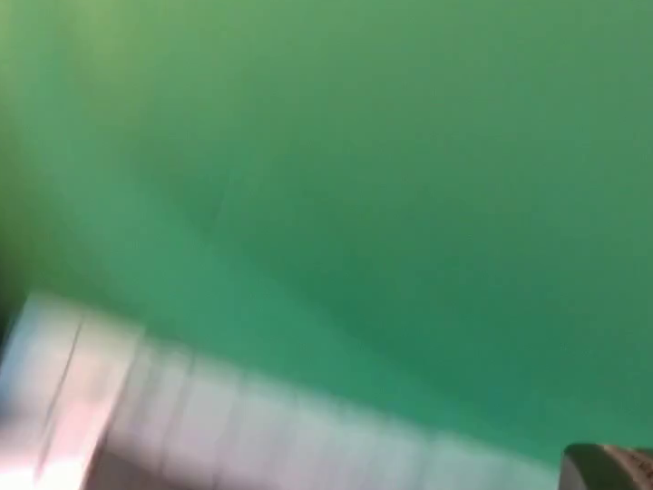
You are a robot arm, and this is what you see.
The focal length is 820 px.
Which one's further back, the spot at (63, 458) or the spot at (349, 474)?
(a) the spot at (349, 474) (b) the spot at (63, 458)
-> a
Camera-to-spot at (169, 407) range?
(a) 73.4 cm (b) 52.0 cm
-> b
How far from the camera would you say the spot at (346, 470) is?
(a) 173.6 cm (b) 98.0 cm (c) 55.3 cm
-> c
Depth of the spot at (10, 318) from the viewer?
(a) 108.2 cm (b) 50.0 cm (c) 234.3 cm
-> b
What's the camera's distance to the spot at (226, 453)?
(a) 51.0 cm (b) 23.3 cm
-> a
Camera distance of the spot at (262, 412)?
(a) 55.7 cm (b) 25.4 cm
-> a
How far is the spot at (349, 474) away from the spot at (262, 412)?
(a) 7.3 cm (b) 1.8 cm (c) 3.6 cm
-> a
